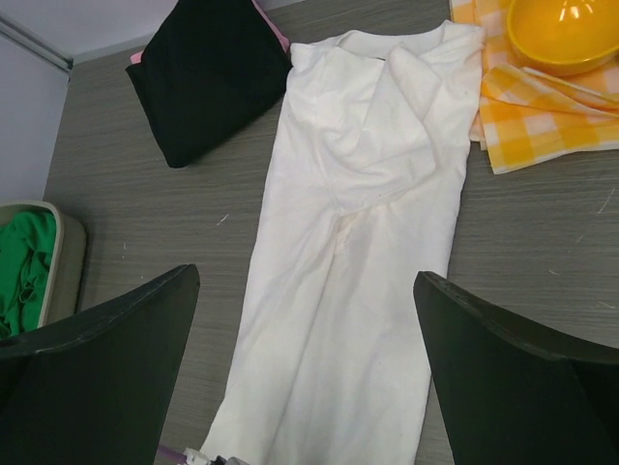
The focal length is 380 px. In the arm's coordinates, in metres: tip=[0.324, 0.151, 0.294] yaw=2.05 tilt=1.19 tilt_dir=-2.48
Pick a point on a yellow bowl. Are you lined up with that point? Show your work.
Yellow bowl: at (562, 38)
Going straight down, the gripper lands at: (420, 315)
Offset right in the image ~ 0.161 m
Offset up in the image ~ 0.260 m
Image right, in the arm's axes = (cos(yaw), sin(yaw)) = (cos(2.05), sin(2.05)) = (-0.461, 0.887)
Image up, in the arm's axes = (-sin(yaw), cos(yaw)) = (-0.887, -0.461)
Move = offset right * image right + offset up * image up = 0.161 * (-0.461, 0.887) + 0.260 * (-0.887, -0.461) = (-0.305, 0.023) m
Goal = tip + move = (0.324, 0.151) + (-0.305, 0.023) = (0.019, 0.174) m
Distance to move = sqrt((-0.305)**2 + 0.023**2) = 0.306 m
Lined up (within 0.02 m)? 0.306 >= 0.02, so no
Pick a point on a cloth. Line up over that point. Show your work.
Cloth: at (330, 378)
Going straight down, the gripper lands at: (420, 315)
Offset right in the image ~ -0.101 m
Offset up in the image ~ -0.065 m
Image right, in the arm's axes = (cos(yaw), sin(yaw)) = (cos(2.05), sin(2.05)) = (-0.461, 0.887)
Image up, in the arm's axes = (-sin(yaw), cos(yaw)) = (-0.887, -0.461)
Move = offset right * image right + offset up * image up = -0.101 * (-0.461, 0.887) + (-0.065) * (-0.887, -0.461) = (0.104, -0.060) m
Goal = tip + move = (0.324, 0.151) + (0.104, -0.060) = (0.428, 0.091) m
Distance to move = sqrt(0.104**2 + (-0.060)**2) = 0.120 m
Already lined up (within 0.02 m)? 0.120 >= 0.02, so no
